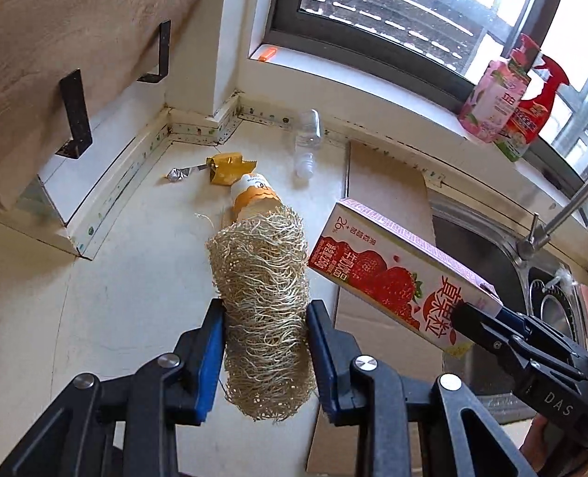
pixel [49, 70]/pixel [177, 84] farther from lens - Pixel [177, 84].
camera-nearest of pixel [401, 31] and pixel [307, 440] - Pixel [307, 440].
pixel [255, 178] distance from viewpoint - 34.7 cm.
closer to viewer pixel [112, 110] vs pixel [325, 16] - Pixel [112, 110].
